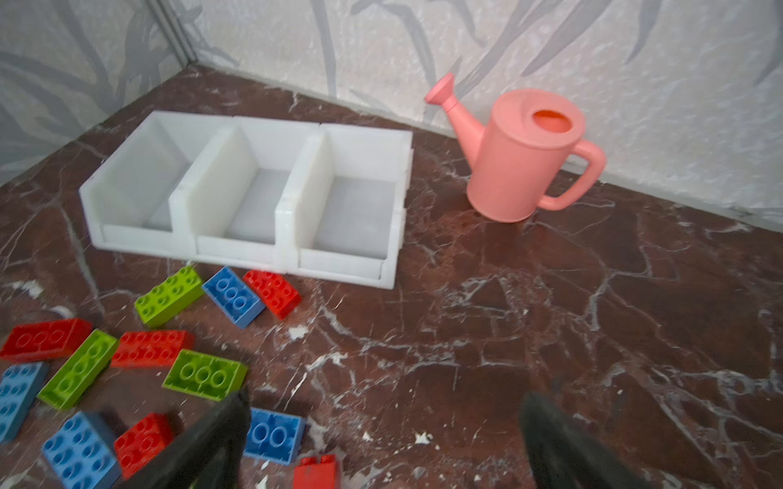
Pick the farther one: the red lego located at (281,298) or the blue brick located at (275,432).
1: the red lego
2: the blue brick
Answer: 1
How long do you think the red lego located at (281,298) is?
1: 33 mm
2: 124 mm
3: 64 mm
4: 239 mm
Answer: 3
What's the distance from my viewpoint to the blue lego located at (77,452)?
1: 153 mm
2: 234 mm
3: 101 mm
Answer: 2
